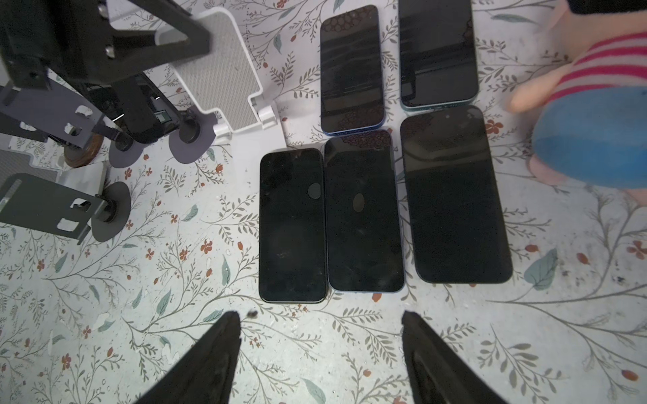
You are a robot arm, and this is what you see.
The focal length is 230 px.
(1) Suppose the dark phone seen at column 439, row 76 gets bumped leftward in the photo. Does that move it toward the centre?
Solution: Yes.
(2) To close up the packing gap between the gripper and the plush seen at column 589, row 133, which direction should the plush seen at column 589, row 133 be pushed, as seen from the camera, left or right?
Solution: Left.
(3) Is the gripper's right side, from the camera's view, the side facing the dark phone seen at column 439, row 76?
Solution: Yes.
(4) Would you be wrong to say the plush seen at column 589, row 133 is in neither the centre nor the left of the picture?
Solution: No.
